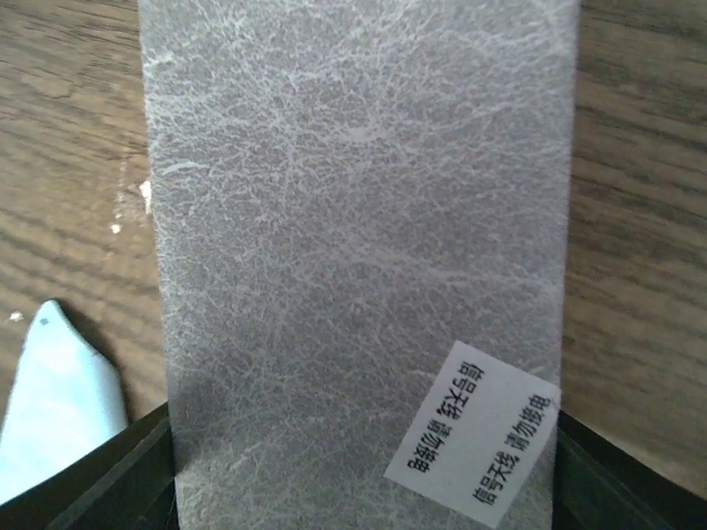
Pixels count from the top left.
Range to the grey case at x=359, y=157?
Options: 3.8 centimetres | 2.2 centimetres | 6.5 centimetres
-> 6.5 centimetres
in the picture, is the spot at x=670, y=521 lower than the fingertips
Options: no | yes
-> yes
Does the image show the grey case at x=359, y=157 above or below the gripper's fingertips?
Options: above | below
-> above
